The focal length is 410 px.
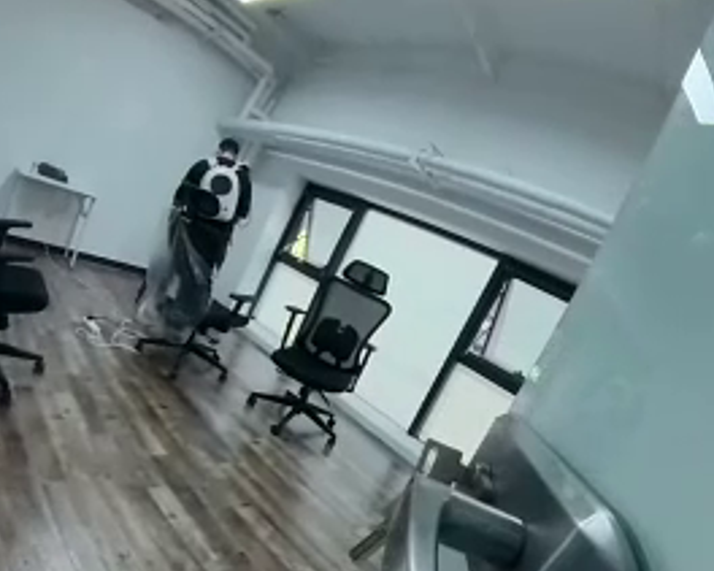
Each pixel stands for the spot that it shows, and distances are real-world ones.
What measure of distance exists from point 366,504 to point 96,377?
1701 millimetres

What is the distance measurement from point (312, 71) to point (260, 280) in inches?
94.15

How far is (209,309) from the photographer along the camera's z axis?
106.32 inches

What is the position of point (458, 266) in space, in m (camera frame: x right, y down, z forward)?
(0.816, -0.174, 3.345)

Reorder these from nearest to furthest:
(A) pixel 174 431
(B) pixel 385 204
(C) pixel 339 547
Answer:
1. (C) pixel 339 547
2. (A) pixel 174 431
3. (B) pixel 385 204

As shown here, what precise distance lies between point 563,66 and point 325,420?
316.4 cm

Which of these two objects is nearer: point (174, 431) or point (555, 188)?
point (174, 431)

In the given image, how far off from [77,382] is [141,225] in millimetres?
2694

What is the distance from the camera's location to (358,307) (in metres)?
2.89

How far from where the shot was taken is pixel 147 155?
168.17 inches

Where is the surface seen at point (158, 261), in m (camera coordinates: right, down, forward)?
(-1.331, -0.209, 2.774)

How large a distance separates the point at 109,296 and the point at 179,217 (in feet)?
4.75

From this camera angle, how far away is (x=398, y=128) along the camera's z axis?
144.09 inches

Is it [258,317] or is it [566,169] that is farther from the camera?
[258,317]

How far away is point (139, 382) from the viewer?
2312mm

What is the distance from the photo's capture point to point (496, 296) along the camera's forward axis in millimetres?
3059

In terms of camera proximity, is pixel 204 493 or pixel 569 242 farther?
pixel 569 242

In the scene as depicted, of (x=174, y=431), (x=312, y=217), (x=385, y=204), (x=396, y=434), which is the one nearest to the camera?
(x=174, y=431)

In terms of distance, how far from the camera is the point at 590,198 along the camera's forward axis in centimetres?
247.8

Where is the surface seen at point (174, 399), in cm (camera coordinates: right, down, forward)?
(-110.1, 61.7, 231.7)

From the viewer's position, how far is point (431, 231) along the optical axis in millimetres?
3604

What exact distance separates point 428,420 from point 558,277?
4.949 feet

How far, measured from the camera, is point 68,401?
5.971 feet
